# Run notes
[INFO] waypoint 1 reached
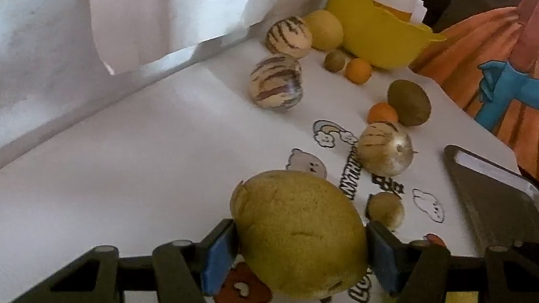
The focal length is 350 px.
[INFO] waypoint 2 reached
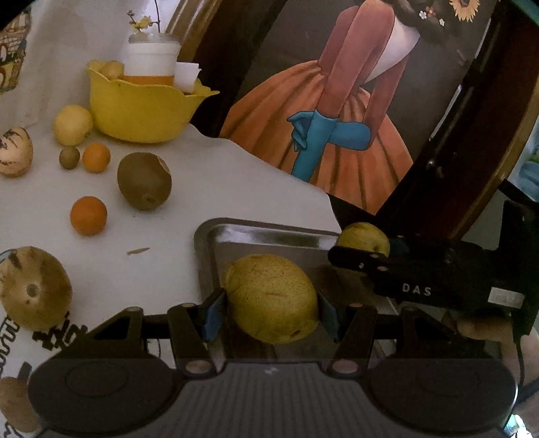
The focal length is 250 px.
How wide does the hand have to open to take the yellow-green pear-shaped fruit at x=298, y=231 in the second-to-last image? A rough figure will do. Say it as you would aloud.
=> two inches
